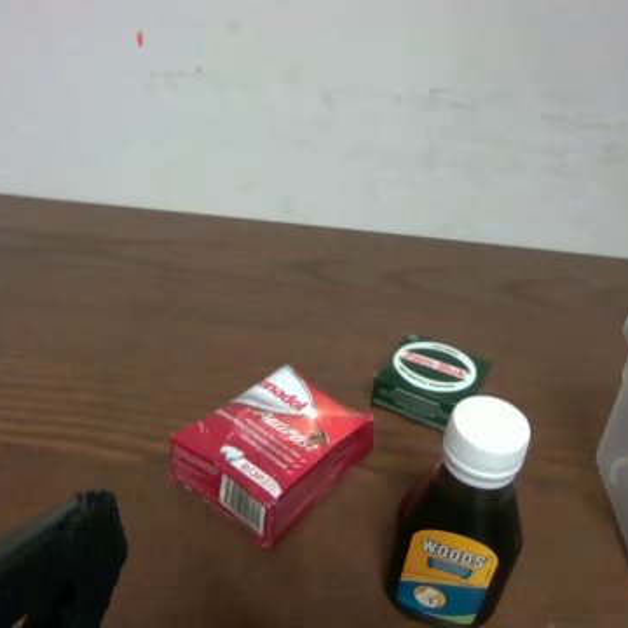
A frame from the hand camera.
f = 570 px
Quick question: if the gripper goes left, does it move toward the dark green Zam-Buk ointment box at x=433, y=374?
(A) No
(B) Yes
(A)

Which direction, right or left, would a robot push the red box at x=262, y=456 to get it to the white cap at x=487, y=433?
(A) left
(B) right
(B)

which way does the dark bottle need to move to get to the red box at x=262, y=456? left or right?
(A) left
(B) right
(A)

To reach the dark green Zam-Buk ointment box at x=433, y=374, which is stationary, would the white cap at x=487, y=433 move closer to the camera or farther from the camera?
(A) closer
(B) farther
(B)

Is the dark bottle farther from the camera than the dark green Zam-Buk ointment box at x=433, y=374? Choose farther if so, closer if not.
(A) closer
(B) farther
(A)

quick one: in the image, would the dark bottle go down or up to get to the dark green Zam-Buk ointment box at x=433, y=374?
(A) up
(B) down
(A)

